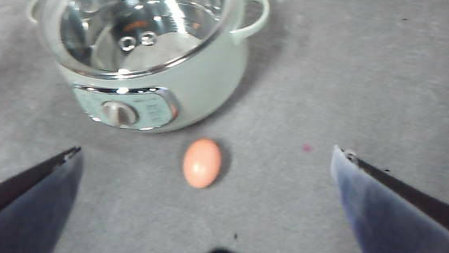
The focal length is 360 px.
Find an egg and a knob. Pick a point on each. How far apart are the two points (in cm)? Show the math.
Egg: at (202, 160), depth: about 40.8 cm
Knob: at (121, 115), depth: about 40.0 cm
Difference across the image: about 10.2 cm
Depth difference = 40.8 - 40.0 = 0.8 cm
Straight-line distance = sqrt(difference across the image^2 + depth difference^2) = sqrt(10.2^2 + 0.8^2) = 10.2 cm
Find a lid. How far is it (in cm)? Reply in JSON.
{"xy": [142, 3], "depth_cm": 50.2}
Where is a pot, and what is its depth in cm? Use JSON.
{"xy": [144, 33], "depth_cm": 53.3}
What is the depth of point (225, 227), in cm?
39.9
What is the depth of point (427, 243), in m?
0.087
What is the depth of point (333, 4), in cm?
56.4
